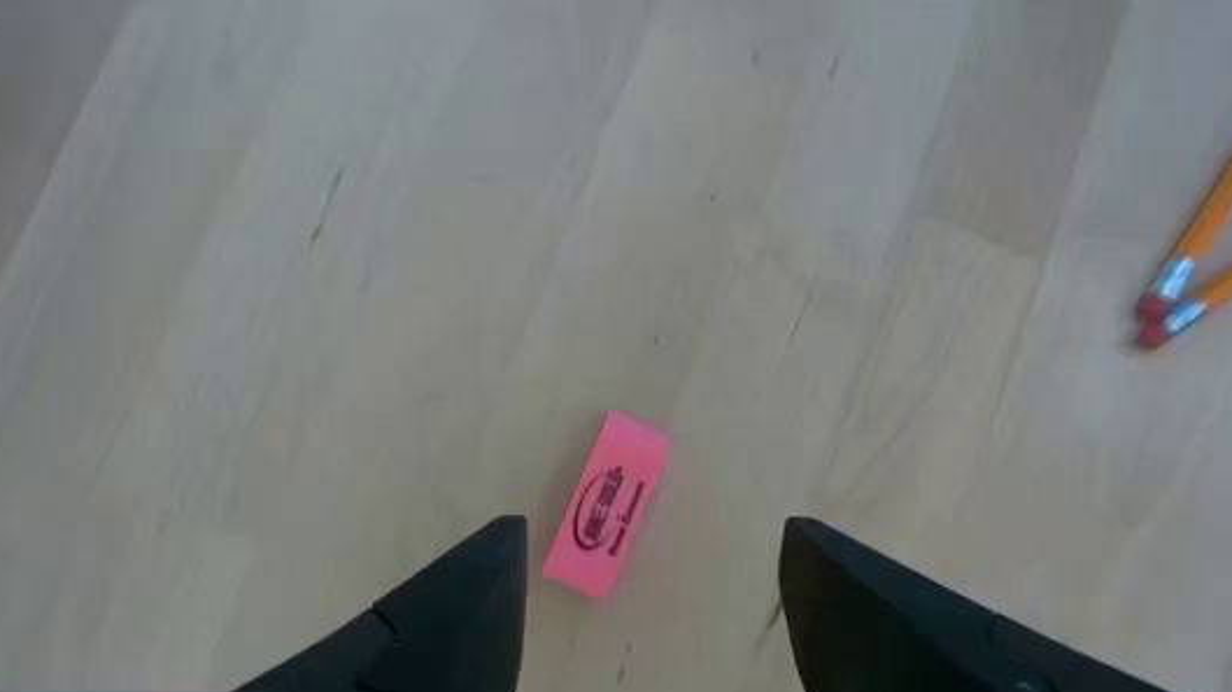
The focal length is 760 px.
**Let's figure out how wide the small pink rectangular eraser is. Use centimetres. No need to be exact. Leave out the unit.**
2

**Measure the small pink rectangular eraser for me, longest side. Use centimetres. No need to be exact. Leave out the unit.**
5

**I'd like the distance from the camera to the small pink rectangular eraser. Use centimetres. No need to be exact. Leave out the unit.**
21

